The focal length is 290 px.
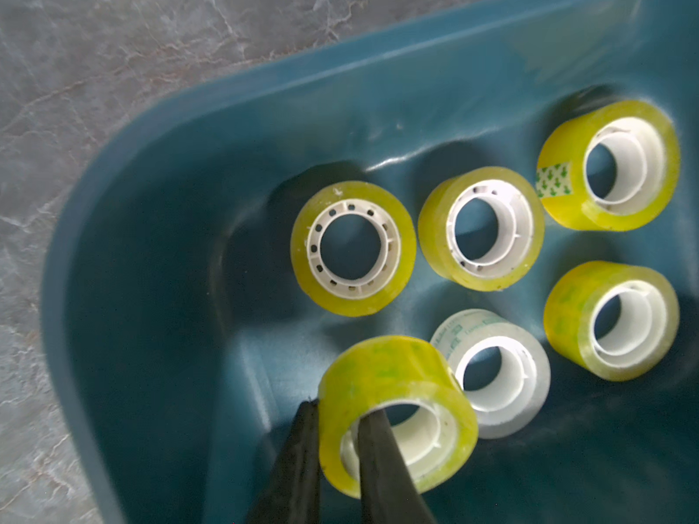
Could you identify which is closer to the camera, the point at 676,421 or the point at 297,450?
the point at 297,450

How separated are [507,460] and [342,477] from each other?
98 mm

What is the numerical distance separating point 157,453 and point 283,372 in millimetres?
60

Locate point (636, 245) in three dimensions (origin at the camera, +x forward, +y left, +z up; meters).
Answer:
(0.148, -0.138, 0.007)

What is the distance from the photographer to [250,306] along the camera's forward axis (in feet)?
0.414

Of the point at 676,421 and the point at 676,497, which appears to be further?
the point at 676,421

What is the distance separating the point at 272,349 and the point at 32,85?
13.9 cm

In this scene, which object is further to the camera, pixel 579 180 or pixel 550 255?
pixel 550 255

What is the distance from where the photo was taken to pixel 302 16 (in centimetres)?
11.9

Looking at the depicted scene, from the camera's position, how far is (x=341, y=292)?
0.117 meters

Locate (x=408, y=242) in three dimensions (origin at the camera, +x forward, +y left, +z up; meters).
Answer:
(0.117, -0.023, 0.007)

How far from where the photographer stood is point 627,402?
5.95 inches

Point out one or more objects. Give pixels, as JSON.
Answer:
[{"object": "storage box", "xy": [139, 226]}]

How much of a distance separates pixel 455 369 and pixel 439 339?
14 mm

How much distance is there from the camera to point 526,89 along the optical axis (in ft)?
0.403

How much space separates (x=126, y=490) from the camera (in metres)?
0.066

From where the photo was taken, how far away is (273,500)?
59mm

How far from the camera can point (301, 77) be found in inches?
2.42
